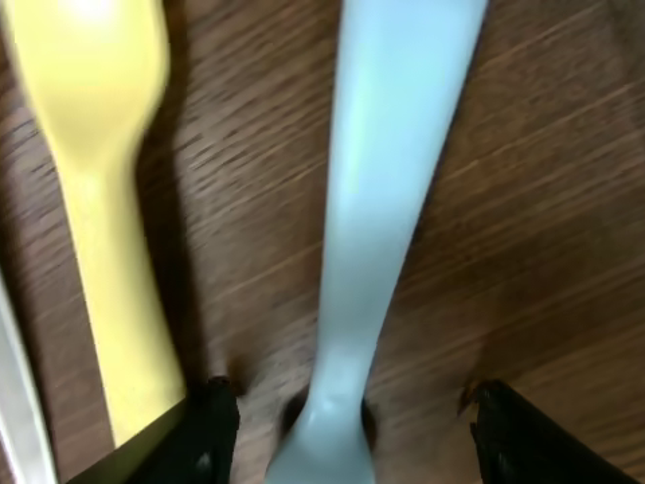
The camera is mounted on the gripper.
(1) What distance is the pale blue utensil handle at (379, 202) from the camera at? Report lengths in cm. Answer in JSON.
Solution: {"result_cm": 7.8}
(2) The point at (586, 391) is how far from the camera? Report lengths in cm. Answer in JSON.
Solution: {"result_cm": 9.5}
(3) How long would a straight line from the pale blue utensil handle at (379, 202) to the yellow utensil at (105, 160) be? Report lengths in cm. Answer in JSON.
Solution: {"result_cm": 4.7}
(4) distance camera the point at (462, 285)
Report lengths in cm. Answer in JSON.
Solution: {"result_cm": 8.8}
